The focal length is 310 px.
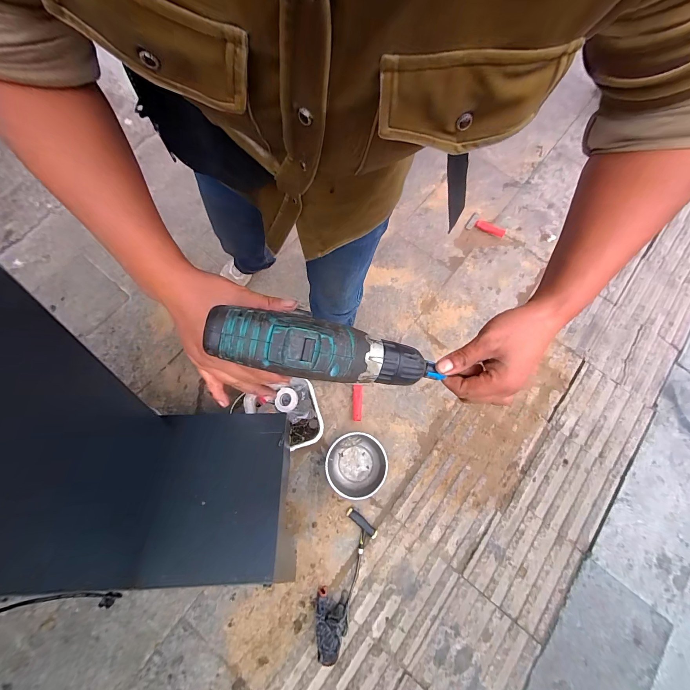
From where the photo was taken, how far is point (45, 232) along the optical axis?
4.308 ft

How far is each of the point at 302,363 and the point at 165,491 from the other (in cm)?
63.9

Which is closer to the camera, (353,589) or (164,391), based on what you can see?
(353,589)

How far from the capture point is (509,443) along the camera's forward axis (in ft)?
3.642

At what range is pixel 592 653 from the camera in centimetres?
100.1

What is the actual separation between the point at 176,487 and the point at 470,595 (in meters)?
0.978

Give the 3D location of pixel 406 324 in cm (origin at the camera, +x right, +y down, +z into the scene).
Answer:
(24.3, -8.1, 121.9)

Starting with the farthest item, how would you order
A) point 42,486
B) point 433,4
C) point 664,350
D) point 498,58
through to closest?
1. point 664,350
2. point 42,486
3. point 498,58
4. point 433,4

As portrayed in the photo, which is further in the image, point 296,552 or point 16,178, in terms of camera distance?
point 16,178

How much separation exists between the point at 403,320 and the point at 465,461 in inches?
21.98

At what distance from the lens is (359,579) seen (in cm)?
100.4

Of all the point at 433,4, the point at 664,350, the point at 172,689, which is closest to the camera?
the point at 433,4

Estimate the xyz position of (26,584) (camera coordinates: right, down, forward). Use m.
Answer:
(-0.494, 0.371, 0.480)

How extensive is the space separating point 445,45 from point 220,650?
142.7cm

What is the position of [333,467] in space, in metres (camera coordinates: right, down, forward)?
(-0.040, 0.421, 1.069)

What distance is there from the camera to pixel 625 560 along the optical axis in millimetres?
1067

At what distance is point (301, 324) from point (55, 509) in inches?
24.32

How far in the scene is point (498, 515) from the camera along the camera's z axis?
1.059 metres

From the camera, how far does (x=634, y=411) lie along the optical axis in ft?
3.824

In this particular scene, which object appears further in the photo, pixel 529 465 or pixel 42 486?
pixel 529 465

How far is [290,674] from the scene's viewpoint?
0.948 meters

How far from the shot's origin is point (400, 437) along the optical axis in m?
1.115

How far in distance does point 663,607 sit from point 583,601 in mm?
290
